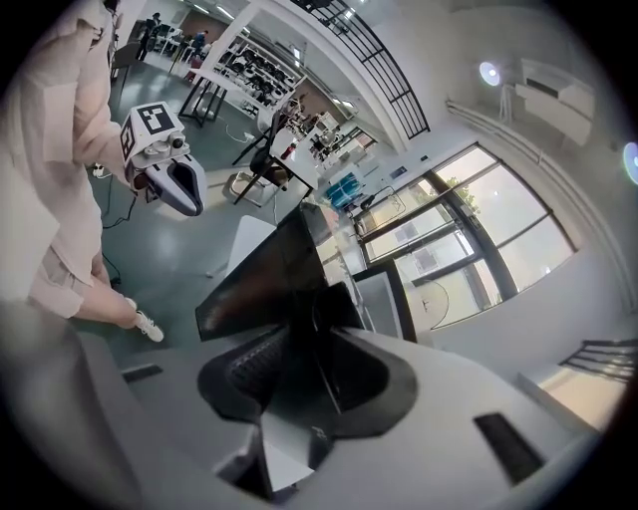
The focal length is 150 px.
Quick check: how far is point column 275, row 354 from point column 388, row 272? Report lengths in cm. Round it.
about 25 cm
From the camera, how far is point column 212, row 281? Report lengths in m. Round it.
about 1.11 m
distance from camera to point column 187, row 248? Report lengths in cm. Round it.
about 105 cm
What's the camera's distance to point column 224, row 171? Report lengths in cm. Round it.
about 168 cm
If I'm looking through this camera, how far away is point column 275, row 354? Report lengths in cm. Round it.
about 8 cm
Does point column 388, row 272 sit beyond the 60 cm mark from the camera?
no
